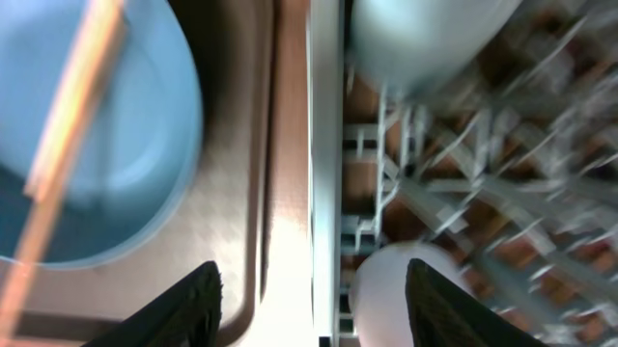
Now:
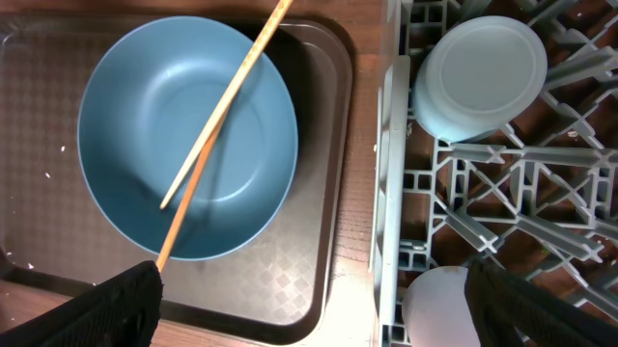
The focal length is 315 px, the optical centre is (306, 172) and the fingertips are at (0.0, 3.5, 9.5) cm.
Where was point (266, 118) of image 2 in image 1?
[162, 68]
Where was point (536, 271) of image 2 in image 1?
[495, 242]
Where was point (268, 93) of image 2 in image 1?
[162, 36]
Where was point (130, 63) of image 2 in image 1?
out of view
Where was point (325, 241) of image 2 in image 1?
[253, 226]
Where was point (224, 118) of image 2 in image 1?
[107, 71]
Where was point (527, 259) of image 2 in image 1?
[486, 227]
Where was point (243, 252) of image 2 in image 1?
[153, 243]
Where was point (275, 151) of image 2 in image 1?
[180, 114]
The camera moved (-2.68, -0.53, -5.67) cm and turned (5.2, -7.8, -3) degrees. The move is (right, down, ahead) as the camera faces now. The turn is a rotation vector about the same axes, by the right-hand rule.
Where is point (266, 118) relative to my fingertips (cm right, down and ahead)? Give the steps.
Same point in image 1: (162, 68)
Lens distortion: small
Without the rotation = (162, 68) rotated by (-5.2, 7.8, 3) degrees = (218, 97)
Parallax in x = 218 - 266 = -48 px
Pixels from centre = 218 - 306 = -88 px
Depth = (focal length * move right - pixels from centre * move ahead) / parallax = (315 * (-2.68) - (-88) * (-5.67)) / (-48) = (-844.2 - 498.96) / (-48) = -1343.16 / (-48) = 28.0 cm
Right of the camera = (x - centre x) * depth / focal length = (266 - 306) * 28.0 / 315 = -3.6 cm
Down from the camera = (y - centre y) * depth / focal length = (118 - 172) * 28.0 / 315 = -4.8 cm
From the fingertips = (right, down, depth) - fingertips = (-3.6, -4.8, 28.0) - (0.0, 3.5, 9.5) = (-3.6, -8.3, 18.5) cm
Between the fingers? no
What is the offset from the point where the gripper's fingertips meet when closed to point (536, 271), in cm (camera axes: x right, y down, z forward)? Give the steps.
Same point in image 1: (495, 242)
Lens distortion: small
Without the rotation = (495, 242) rotated by (-5.2, 7.8, 3) degrees = (560, 294)
Parallax in x = 560 - 536 = 24 px
Pixels from centre = 560 - 306 = 254 px
Depth = (focal length * move right - pixels from centre * move ahead) / parallax = (315 * (-2.68) - 254 * (-5.67)) / 24 = (-844.2 - (-1440.18)) / 24 = 595.98 / 24 = 24.8 cm
Right of the camera ~ 18.4 cm
Down from the camera ~ 7.9 cm
From the fingertips = (right, down, depth) - fingertips = (18.4, 7.9, 24.8) - (0.0, 3.5, 9.5) = (18.4, 4.4, 15.3) cm
Between the fingers? no
